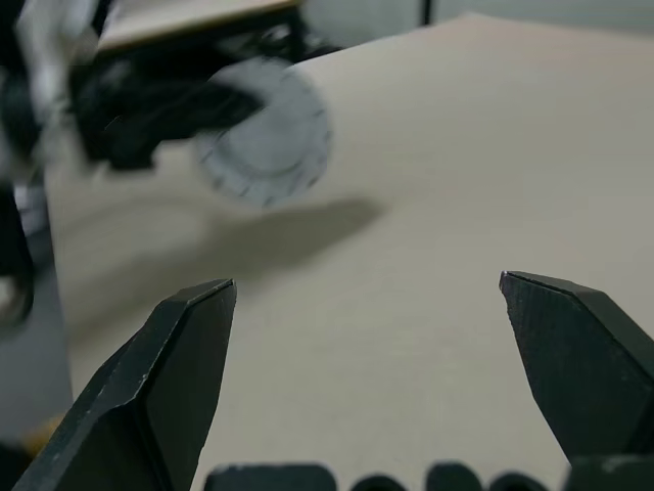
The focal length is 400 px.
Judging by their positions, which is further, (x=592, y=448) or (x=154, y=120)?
(x=154, y=120)

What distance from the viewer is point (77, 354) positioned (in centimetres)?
22.5

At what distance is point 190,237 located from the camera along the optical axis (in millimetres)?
288

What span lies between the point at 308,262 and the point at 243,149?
0.08m

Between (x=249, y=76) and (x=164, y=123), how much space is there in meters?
0.06

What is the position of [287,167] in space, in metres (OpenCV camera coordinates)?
(-0.023, -0.054, 0.268)

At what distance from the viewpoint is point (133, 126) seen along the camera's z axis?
21.8 cm

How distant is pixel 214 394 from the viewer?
3.39 inches

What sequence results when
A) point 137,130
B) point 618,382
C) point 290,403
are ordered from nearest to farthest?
point 618,382
point 290,403
point 137,130

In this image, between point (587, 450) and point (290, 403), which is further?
point (290, 403)

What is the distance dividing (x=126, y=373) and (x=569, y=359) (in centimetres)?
7.7

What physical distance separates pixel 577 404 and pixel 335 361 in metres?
0.14

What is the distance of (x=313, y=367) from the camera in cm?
19.6

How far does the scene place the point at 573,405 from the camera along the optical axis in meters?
0.07

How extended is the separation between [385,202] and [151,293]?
169 mm

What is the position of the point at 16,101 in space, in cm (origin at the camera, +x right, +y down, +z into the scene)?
(-15.6, -7.5, 20.4)

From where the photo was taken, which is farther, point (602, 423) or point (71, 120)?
point (71, 120)

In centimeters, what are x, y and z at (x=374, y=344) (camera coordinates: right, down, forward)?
(2.6, 4.8, 20.3)

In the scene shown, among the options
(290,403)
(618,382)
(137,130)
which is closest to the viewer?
(618,382)

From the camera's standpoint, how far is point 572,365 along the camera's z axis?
0.07 meters

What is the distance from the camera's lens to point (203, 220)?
30.2 centimetres

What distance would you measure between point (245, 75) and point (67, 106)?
9.6 cm

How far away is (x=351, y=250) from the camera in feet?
0.85
